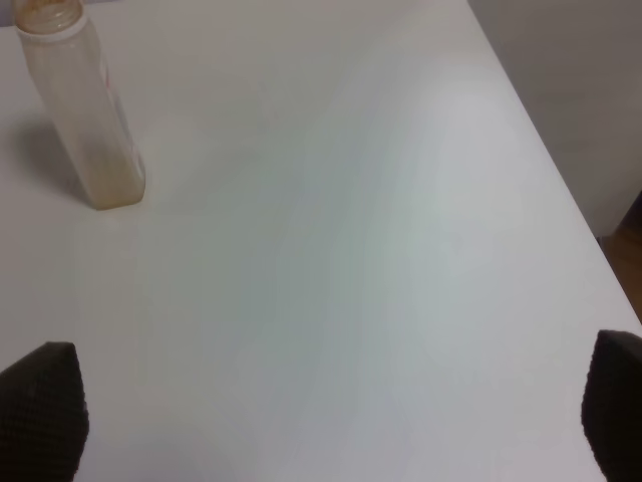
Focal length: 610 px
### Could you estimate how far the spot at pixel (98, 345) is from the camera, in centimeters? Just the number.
39.1

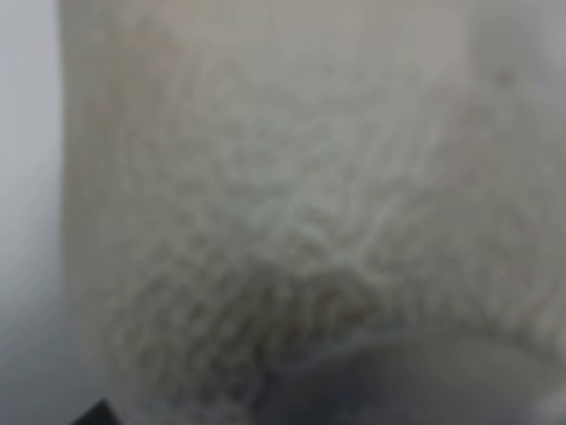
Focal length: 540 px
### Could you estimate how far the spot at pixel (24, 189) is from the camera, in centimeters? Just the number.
17.1

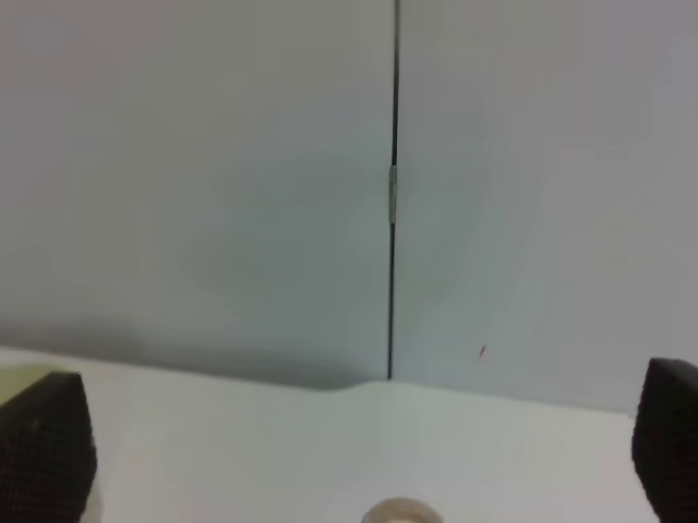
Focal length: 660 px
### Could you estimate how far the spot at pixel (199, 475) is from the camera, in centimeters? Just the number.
47.3

